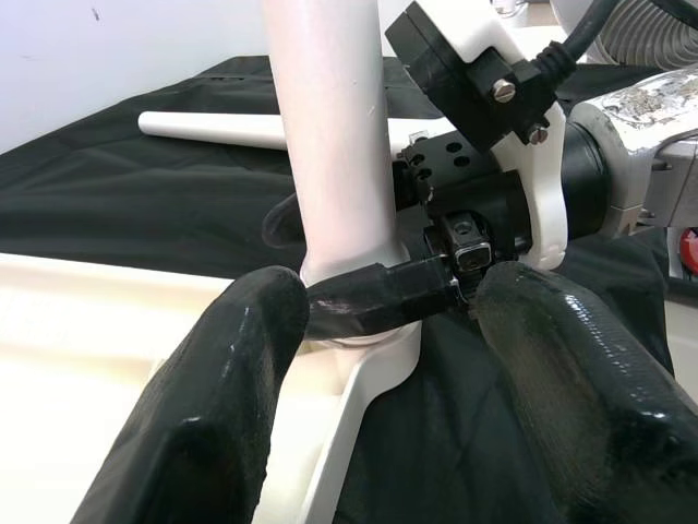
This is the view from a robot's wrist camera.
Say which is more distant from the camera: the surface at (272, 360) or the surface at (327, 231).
the surface at (327, 231)

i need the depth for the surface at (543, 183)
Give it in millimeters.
The depth is 142 millimeters.

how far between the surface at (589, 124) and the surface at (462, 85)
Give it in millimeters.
They're about 66 millimeters apart.

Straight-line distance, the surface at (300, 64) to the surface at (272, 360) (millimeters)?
About 98 millimeters.

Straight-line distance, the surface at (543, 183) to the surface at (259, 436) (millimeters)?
I get 119 millimeters.

